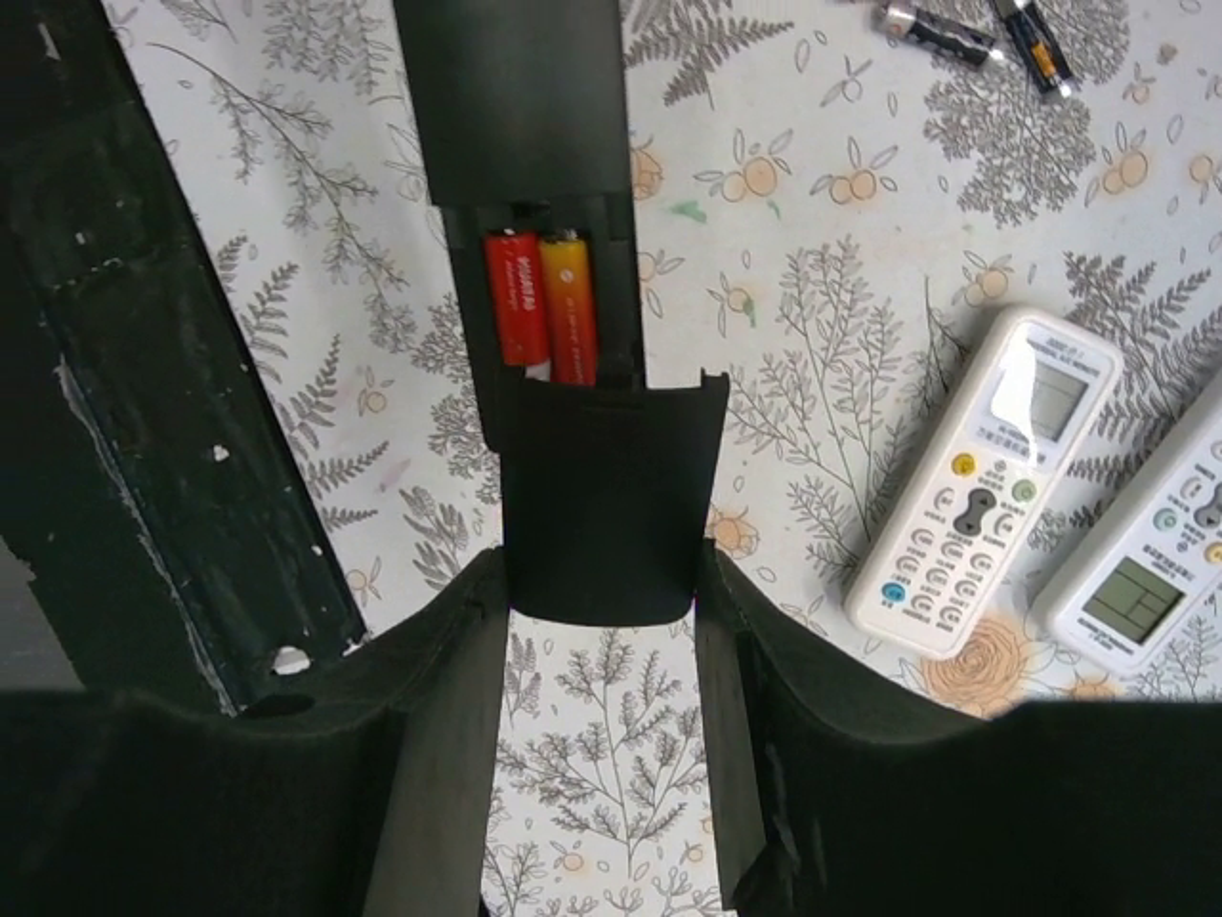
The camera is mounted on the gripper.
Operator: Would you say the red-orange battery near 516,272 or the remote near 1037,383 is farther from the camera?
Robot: The remote.
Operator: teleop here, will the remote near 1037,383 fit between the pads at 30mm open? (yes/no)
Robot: No.
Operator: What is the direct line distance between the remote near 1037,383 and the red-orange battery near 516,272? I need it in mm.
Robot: 203mm.
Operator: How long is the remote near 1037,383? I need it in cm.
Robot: 12.9cm.
